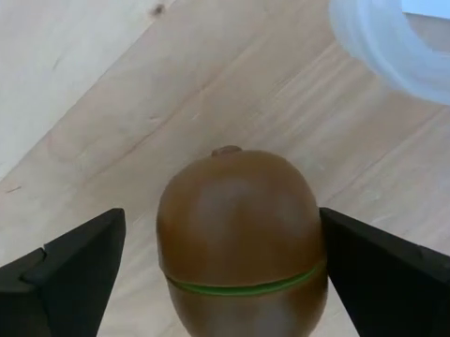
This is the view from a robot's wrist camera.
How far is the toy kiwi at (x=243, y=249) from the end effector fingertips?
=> 0.029 m in a straight line.
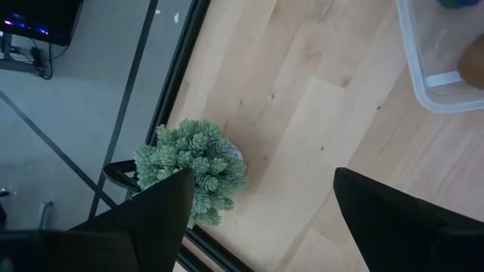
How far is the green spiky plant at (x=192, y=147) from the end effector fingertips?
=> 0.197 m in a straight line.
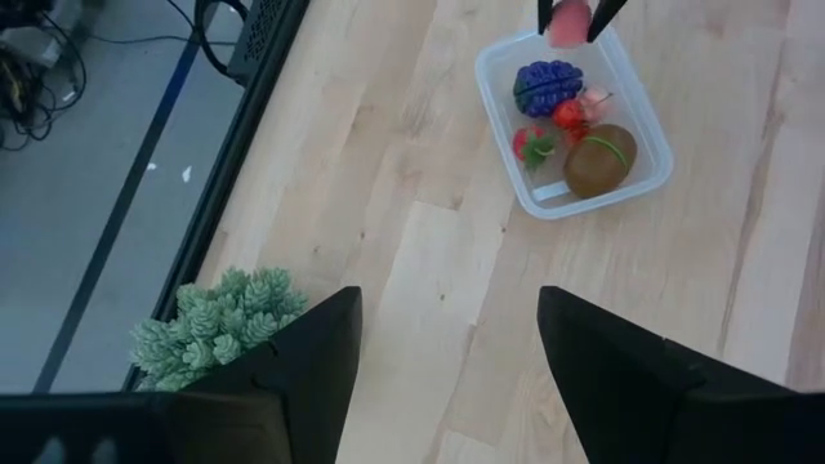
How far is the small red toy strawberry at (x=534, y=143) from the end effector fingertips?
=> 0.296 m in a straight line.
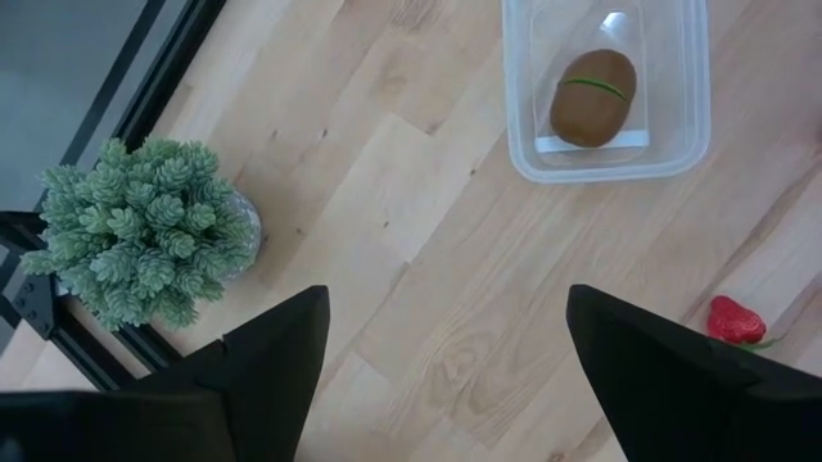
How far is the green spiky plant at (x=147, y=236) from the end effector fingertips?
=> 0.255 m in a straight line.
